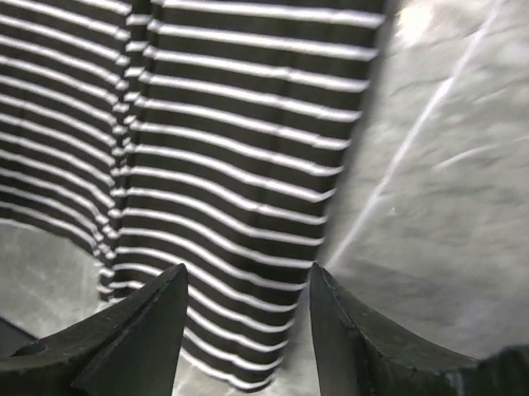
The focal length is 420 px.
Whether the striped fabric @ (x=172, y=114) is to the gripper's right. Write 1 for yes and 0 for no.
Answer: 0
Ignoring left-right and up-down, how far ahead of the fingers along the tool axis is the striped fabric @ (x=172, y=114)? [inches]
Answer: 2.4 inches.
